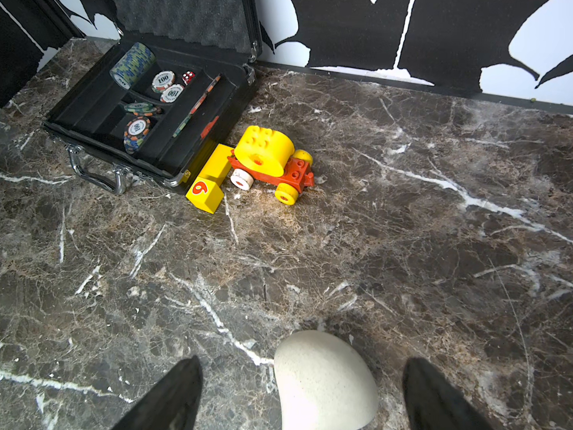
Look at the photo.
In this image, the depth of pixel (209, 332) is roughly 0.282 m.
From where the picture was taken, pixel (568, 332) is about 0.218 m away.
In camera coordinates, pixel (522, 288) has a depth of 0.239 m.
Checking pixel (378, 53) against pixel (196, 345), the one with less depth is pixel (196, 345).
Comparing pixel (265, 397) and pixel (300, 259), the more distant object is pixel (300, 259).
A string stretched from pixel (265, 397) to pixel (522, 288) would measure 0.263 m.
